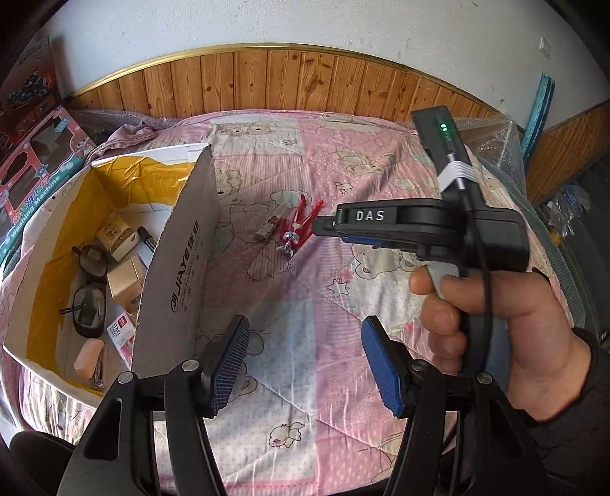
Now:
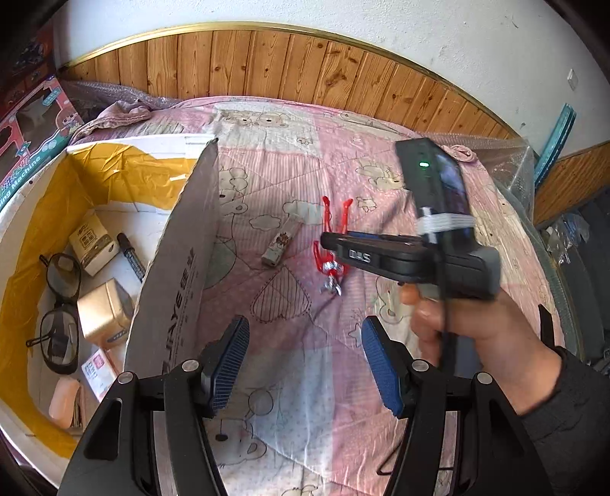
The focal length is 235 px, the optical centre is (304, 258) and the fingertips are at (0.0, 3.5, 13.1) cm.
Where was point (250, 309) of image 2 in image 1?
[244, 272]
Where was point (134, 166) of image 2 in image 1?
[149, 172]
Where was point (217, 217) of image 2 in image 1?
[217, 208]
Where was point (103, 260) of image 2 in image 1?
[127, 247]
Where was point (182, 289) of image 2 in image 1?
[186, 263]
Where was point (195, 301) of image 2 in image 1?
[200, 270]
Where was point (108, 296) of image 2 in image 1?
[132, 265]
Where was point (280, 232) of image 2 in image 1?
[271, 215]
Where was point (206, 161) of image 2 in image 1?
[202, 163]
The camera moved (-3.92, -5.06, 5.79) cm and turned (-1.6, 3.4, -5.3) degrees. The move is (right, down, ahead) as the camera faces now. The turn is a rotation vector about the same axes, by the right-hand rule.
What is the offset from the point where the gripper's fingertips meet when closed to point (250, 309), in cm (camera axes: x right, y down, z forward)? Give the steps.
Same point in image 1: (244, 272)
Lens distortion: small
Corrected for the turn = (244, 272) rotated by (1.6, -3.4, 5.3) degrees = (228, 259)
Shift in y = 259 − 309 = -50 px
Pixels from centre = 259 − 258 = 1 px
Depth = (focal length × move down − pixels from centre × move ahead) / shift = (235 × (-5.06) − 1 × 5.79) / (-50) = (-1189.1 − 5.79) / (-50) = -1194.89 / (-50) = 23.9 cm
Right of the camera ≈ -5.8 cm
Down from the camera ≈ 5.3 cm
Offset = (right, down, depth) − fingertips = (-5.8, 5.3, 23.9) − (0.0, 3.5, 13.1) = (-5.8, 1.8, 10.8) cm
Is that point where the fingertips would close? no
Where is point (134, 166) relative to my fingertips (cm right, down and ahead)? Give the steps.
Same point in image 1: (149, 172)
Lens distortion: too large to triangulate
Depth ≈ 19.9 cm
Right of the camera ≈ -19.4 cm
Down from the camera ≈ -10.5 cm
Offset = (right, down, depth) − fingertips = (-19.4, -10.5, 19.9) − (0.0, 3.5, 13.1) = (-19.4, -14.0, 6.8) cm
Is that point where the fingertips would close? no
